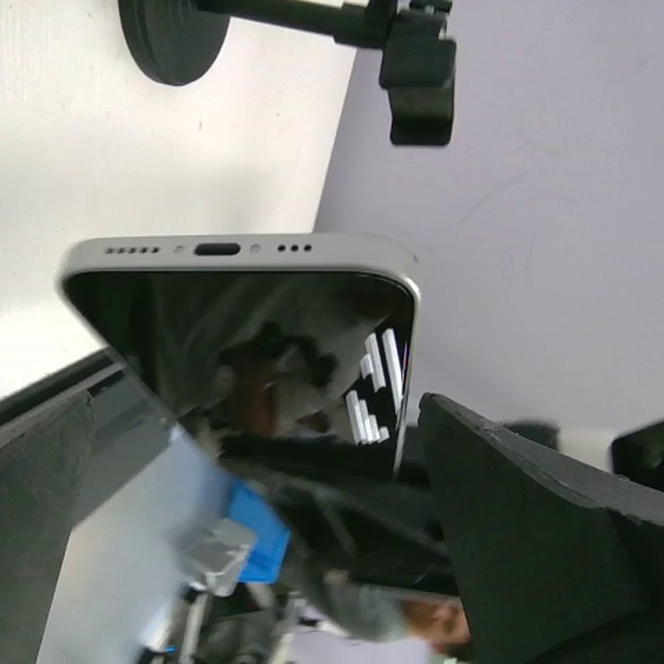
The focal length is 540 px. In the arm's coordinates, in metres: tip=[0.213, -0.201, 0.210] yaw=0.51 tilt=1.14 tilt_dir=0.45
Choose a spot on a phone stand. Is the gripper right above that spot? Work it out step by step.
Phone stand: pixel (173, 35)
Where the gripper would land: (197, 379)
Gap right in the picture: about 0.234 m (measured parallel to the ground, though from here the point appears left of the landing spot)
Gap up in the picture: about -0.030 m (measured parallel to the ground, though from here the point appears above the landing spot)
Picture right, in the arm's axes = (cos(yaw), sin(yaw)) = (cos(0.51), sin(0.51)) = (0.873, 0.488)
Picture up, in the arm's axes = (-sin(yaw), cos(yaw)) = (-0.488, 0.873)
Move = gap right * picture right + gap up * picture up = 0.234 * (0.873, 0.488) + (-0.030) * (-0.488, 0.873) = (0.219, 0.088) m
Goal = tip + move = (0.213, -0.201) + (0.219, 0.088) = (0.432, -0.113) m
Length of the move = sqrt(0.219^2 + 0.088^2) = 0.236 m
Lined up (within 0.02 m)? 0.236 >= 0.02, so no
